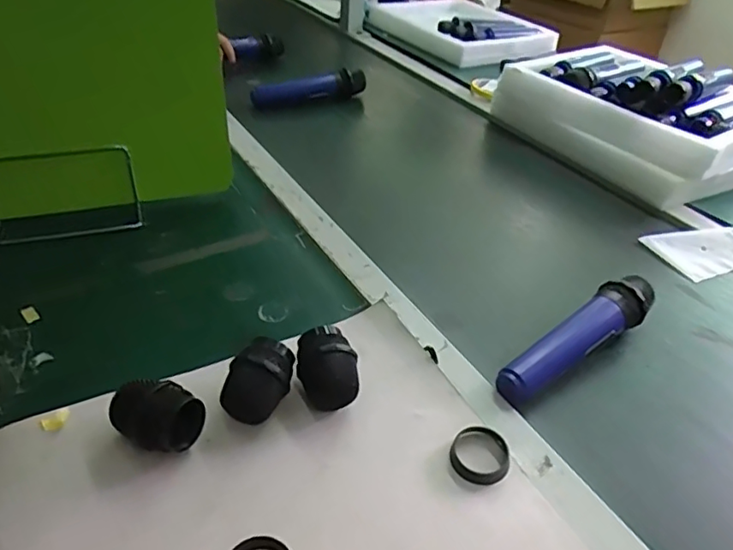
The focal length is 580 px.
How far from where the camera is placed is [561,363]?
50.1 cm

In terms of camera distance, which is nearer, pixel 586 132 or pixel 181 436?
pixel 181 436

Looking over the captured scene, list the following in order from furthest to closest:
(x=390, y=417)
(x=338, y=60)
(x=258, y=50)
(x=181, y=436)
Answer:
(x=338, y=60) → (x=258, y=50) → (x=390, y=417) → (x=181, y=436)

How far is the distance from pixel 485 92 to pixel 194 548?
0.928m

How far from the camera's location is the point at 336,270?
61.1cm

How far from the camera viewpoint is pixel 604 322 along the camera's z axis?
0.535m

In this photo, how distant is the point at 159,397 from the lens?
399 millimetres

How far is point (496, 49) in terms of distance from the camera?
1210 mm

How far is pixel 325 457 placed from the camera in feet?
1.398

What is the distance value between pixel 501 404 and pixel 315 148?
0.699 metres

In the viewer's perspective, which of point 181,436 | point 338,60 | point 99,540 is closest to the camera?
point 99,540

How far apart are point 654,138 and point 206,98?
1.854ft

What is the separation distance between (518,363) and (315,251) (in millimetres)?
260

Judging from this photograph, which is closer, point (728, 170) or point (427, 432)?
point (427, 432)

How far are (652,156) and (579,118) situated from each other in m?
0.111

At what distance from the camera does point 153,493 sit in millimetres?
394

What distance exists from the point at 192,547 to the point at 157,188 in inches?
24.85

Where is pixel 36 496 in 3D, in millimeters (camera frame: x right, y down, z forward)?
(-223, 150, 389)

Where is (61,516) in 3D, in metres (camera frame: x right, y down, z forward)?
(-0.202, 0.159, 0.380)

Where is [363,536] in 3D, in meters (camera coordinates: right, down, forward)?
(-0.002, 0.173, 0.381)

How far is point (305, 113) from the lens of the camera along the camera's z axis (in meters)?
0.988

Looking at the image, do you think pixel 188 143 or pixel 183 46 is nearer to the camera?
pixel 183 46

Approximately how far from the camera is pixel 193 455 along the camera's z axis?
419mm
